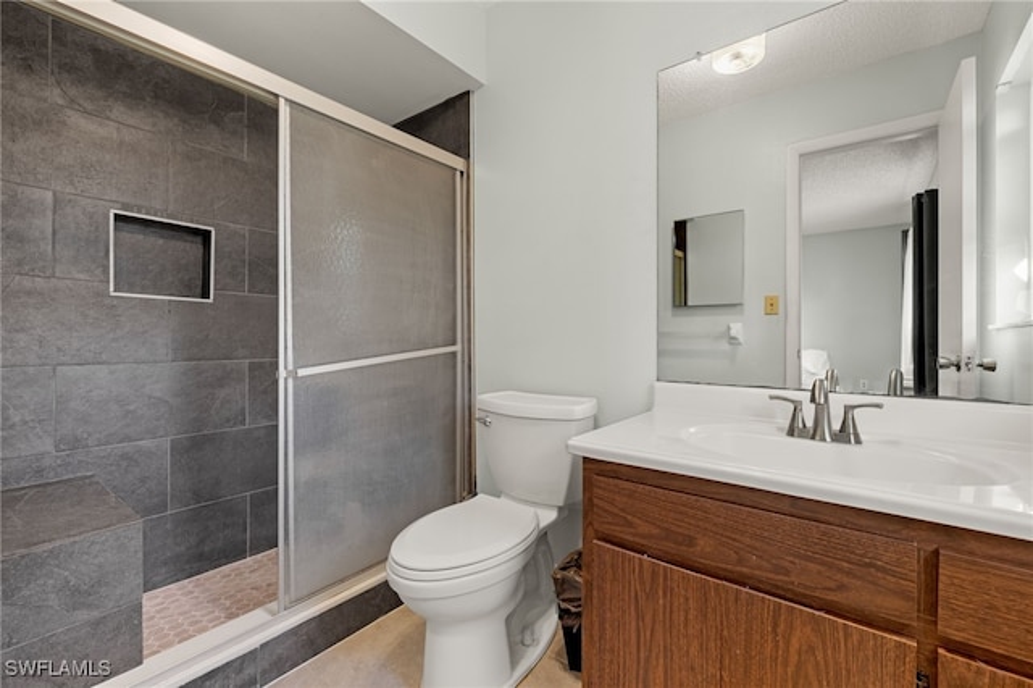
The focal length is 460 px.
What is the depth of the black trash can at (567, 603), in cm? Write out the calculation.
Edges: (570, 552), (570, 671)
True span: about 37.5 cm
Apparent span = 671 - 552 = 119 px
Depth = focal length * true span / apparent span = 460 * 37.5 / 119 = 145.0 cm
